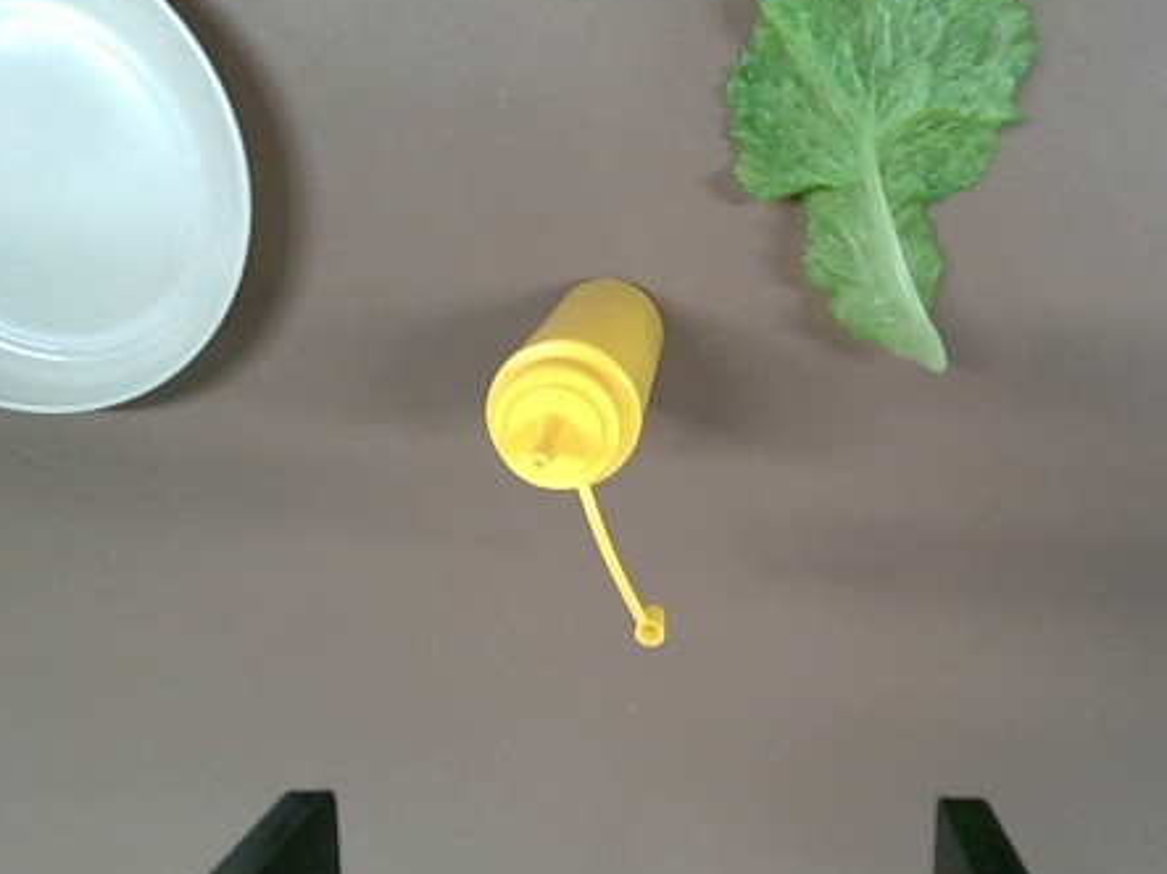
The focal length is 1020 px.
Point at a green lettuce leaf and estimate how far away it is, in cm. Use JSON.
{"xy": [891, 51], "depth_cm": 39.2}
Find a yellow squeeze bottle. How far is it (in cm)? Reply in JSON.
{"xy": [567, 398], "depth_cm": 29.9}
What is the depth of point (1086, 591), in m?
0.479
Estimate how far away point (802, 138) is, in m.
0.406
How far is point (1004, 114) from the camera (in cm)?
39.7
